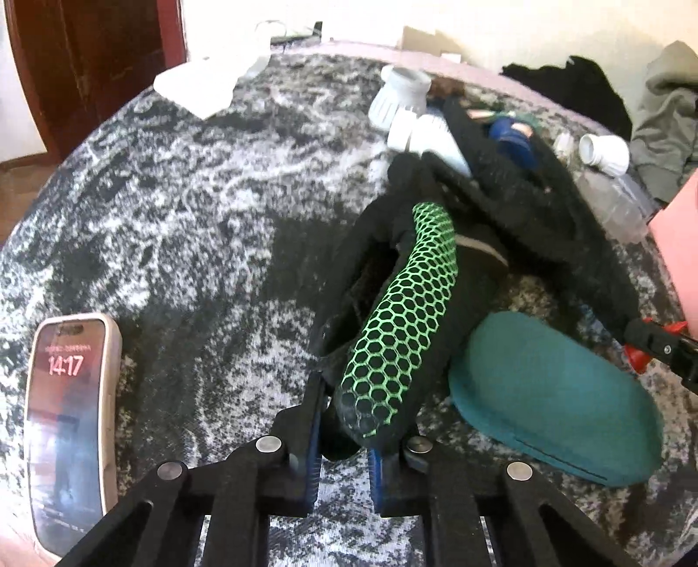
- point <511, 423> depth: 106 mm
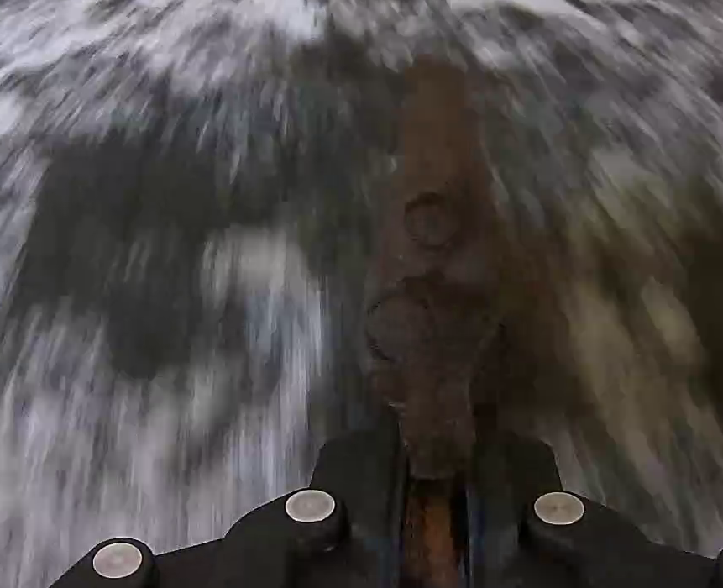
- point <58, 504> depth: 117 mm
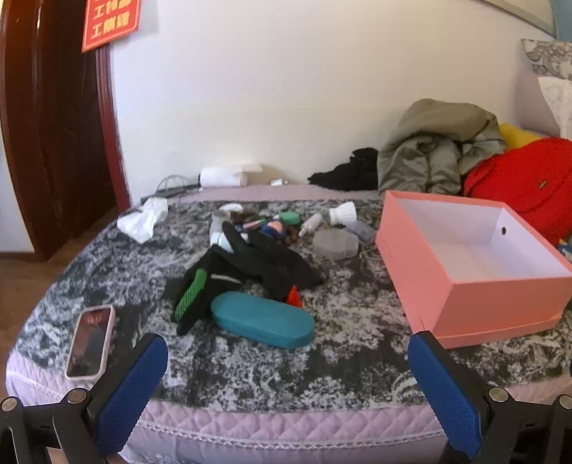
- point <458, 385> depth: 62 mm
